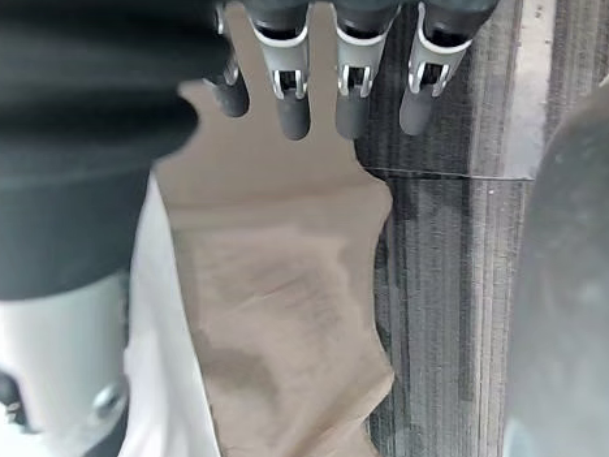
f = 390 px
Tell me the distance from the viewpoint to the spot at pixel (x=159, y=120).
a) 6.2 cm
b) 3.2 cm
a
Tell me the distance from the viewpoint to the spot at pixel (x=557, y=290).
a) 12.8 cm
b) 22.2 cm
a
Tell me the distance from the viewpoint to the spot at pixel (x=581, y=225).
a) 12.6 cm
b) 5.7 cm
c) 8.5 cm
a
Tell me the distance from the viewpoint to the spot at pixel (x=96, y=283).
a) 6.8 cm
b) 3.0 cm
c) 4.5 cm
a
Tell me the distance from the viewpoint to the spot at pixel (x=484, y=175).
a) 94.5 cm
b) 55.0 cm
b
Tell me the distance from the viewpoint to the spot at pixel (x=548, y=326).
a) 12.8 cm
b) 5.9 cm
a
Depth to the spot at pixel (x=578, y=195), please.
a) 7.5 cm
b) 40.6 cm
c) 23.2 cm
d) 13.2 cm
d
